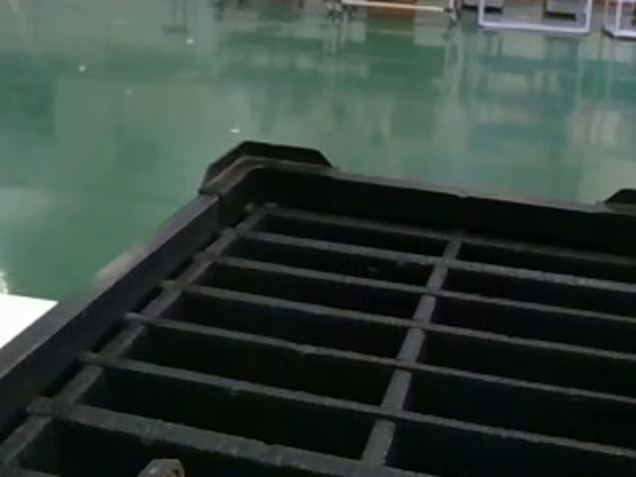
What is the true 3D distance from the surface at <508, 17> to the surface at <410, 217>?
As the crow flies, the surface at <508, 17> to the surface at <410, 217> is 5.9 meters.
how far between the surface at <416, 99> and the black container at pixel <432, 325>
The vector from the surface at <416, 99> to the black container at pixel <432, 325> has a length of 3.7 meters.
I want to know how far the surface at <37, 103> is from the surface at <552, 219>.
The vector from the surface at <37, 103> to the surface at <552, 219> has a length of 3.5 meters.
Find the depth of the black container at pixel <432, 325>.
Seen from the camera, the black container at pixel <432, 325> lies at a depth of 0.4 meters.
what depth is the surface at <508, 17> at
The image puts the surface at <508, 17> at a depth of 6.0 meters.
